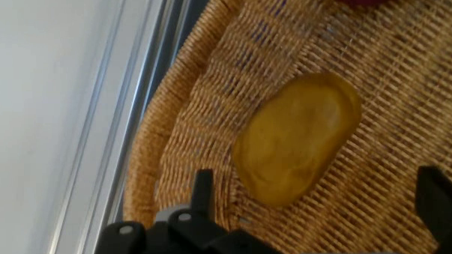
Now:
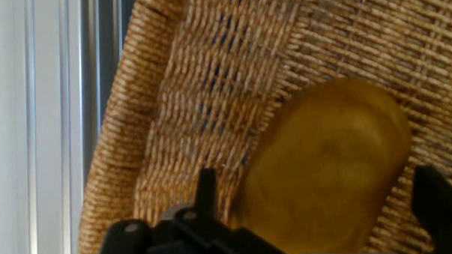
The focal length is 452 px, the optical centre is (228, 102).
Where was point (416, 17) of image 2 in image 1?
[386, 50]
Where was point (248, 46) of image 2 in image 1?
[273, 46]
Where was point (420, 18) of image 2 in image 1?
[388, 51]
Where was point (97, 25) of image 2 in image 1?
[168, 18]
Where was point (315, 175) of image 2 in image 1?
[296, 122]
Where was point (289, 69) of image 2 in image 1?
[297, 67]
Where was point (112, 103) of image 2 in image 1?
[182, 51]
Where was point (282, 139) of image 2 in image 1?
[281, 98]
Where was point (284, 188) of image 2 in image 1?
[274, 127]
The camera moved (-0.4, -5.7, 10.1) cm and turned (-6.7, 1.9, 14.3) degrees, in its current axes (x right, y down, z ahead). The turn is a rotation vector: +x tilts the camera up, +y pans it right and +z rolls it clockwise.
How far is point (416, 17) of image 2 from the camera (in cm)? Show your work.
Match in image 1: (386, 50)
Lens distortion: small
With the camera's turn undone = (386, 50) rotated by (6.7, -1.9, -14.3) degrees = (349, -40)
Parallax in x = 349 - 416 = -67 px
Pixels from centre = 349 - 228 = 121 px
Depth = (focal length * move right - pixels from centre * move ahead) / parallax = (452 * (-0.4) - 121 * 10.1) / (-67) = (-180.8 - 1222.1) / (-67) = -1402.9 / (-67) = 20.9 cm
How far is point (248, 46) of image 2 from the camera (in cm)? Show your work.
Match in image 1: (273, 46)
Lens distortion: small
With the camera's turn undone = (273, 46) rotated by (6.7, -1.9, -14.3) degrees = (237, -16)
Parallax in y = -16 - 46 = -62 px
Pixels from centre = -16 - 102 = -118 px
Depth = (focal length * move down - pixels from centre * move ahead) / parallax = (452 * (-5.7) - (-118) * 10.1) / (-62) = (-2576.4 - (-1191.8)) / (-62) = -1384.6 / (-62) = 22.3 cm
